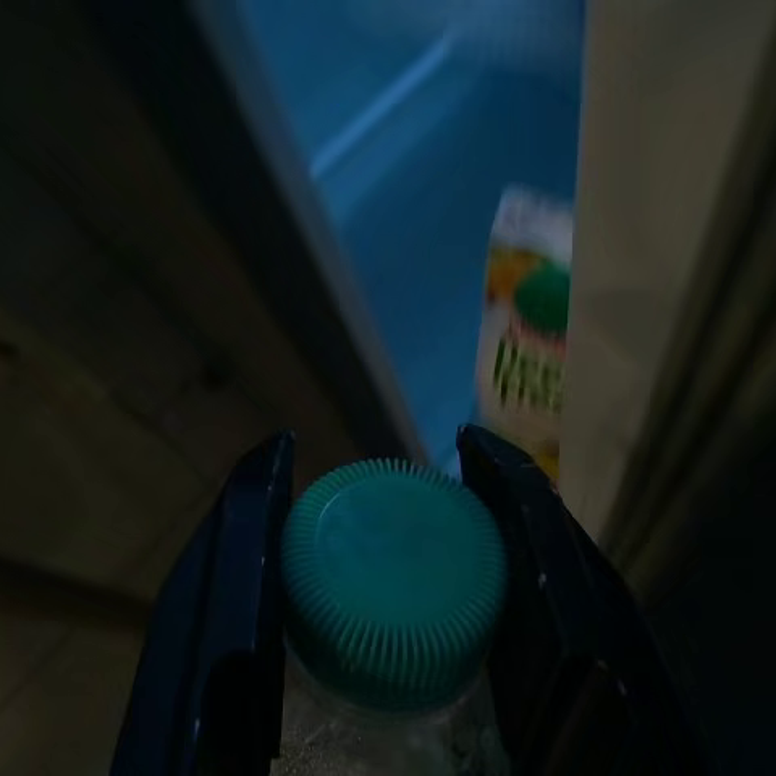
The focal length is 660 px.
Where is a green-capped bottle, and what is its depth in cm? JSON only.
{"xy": [390, 582], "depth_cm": 7.9}
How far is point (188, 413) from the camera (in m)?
0.868
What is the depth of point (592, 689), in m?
0.067
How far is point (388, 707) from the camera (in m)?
0.078
